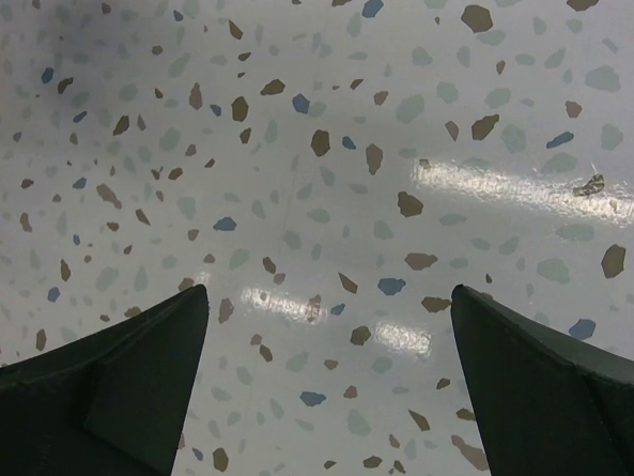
Of the spot at pixel (143, 425) and the spot at pixel (325, 215), which has the smaller depth?
the spot at pixel (143, 425)
If I'm looking through this camera, how far away is the spot at pixel (29, 289) (centimeters)?
39.4 centimeters
Guess how far the spot at pixel (377, 174) is from the lens. Use centimeters.
29.1 centimeters
Estimate how far from the lens the spot at pixel (410, 306) is. Use centimeters.
28.4 centimeters
